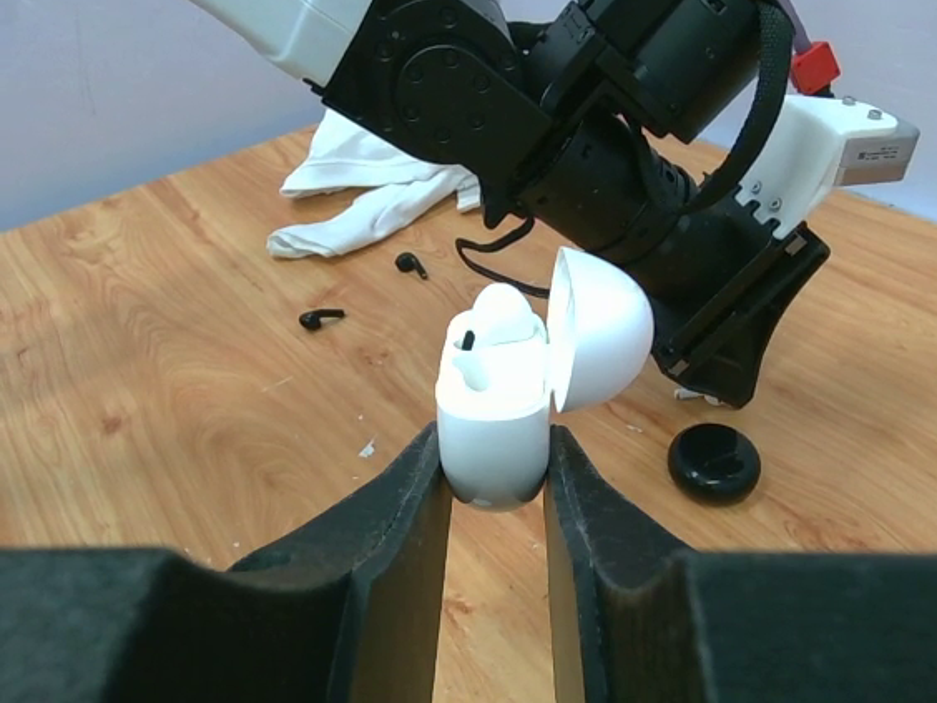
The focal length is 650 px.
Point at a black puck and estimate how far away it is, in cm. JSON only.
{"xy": [715, 461], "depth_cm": 34.3}
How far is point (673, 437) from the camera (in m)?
0.38
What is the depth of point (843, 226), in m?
0.54
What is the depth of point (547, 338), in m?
0.12
